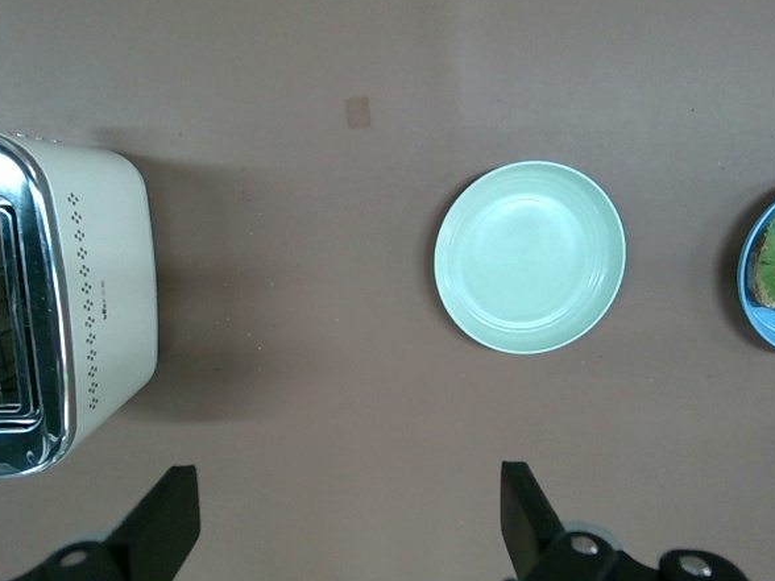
how much do we translate the arm in the plane perpendicular to the gripper's axis to target the green plate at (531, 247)
A. 16.3 cm to the left, then 6.6 cm down
B. 16.3 cm to the right, then 6.6 cm down
C. 16.3 cm to the right, then 6.6 cm up
D. 16.3 cm to the left, then 6.6 cm up
C.
I'm aiming for the toaster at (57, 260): left or right from here?
A. left
B. right
A.
Report the distance the green plate lies ahead of the fingertips along the gripper's heading.
A. 37.9 cm
B. 26.1 cm
A.
Is the toaster beyond where the jaws end up after a 29 cm advance along their pointing direction?
A. Yes
B. No
B.
